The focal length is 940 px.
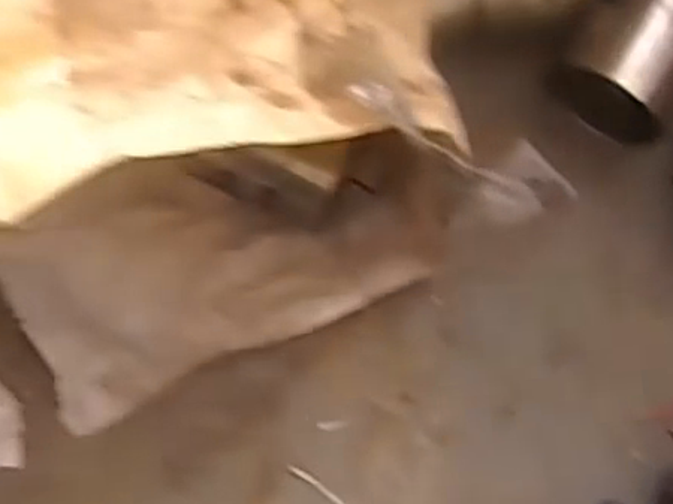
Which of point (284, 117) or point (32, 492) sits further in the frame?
point (32, 492)

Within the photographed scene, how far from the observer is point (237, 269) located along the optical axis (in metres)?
0.659

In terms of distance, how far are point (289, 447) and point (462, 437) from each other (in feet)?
0.405

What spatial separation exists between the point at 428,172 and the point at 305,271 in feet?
0.921

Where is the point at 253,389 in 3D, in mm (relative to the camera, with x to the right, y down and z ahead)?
(-57, 96, 660)

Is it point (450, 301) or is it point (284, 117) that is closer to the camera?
point (284, 117)

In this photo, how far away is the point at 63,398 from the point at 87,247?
0.107 meters

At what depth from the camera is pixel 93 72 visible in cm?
39.3

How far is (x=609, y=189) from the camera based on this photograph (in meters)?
0.680

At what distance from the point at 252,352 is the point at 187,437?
7.3 cm

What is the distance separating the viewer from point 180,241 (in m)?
0.655

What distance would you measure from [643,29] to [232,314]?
0.343 metres

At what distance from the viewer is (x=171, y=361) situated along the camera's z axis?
65.8cm

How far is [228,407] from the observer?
2.160ft

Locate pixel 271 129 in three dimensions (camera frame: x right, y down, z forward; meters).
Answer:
(-0.025, -0.048, 0.367)

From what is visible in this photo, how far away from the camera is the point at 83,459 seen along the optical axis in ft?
2.165

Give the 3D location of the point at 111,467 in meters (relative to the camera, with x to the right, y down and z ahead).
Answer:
(-0.154, 0.148, 0.660)

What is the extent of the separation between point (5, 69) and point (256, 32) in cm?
10.1

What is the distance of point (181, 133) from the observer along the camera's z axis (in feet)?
1.129

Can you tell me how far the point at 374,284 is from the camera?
658 millimetres
